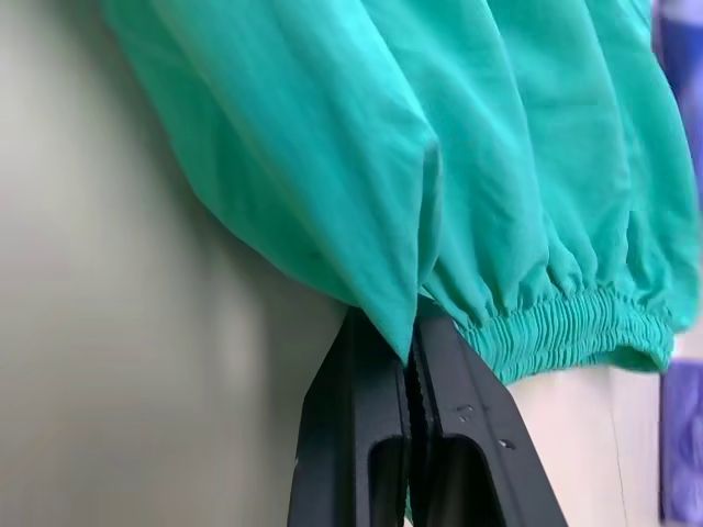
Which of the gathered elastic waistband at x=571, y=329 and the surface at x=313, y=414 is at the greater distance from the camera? gathered elastic waistband at x=571, y=329
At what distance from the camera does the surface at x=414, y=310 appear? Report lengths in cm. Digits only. 7.0
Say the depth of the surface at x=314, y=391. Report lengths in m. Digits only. 0.065
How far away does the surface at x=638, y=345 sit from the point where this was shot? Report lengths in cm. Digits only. 14.4
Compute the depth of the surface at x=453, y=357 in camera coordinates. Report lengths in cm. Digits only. 6.8
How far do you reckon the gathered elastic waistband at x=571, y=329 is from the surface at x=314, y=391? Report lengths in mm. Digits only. 88
